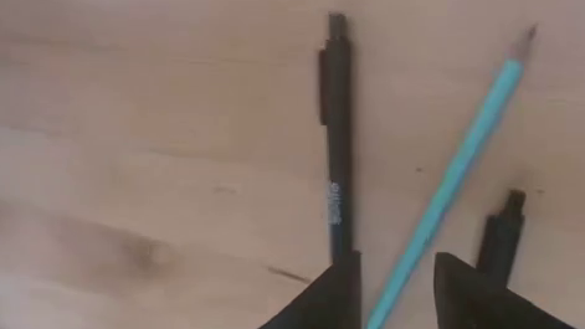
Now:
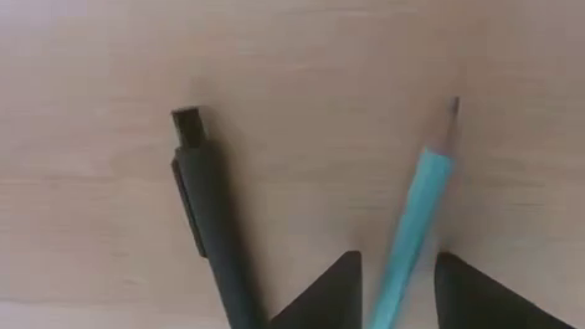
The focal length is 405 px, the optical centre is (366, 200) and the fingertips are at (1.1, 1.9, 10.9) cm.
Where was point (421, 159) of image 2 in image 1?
[502, 72]
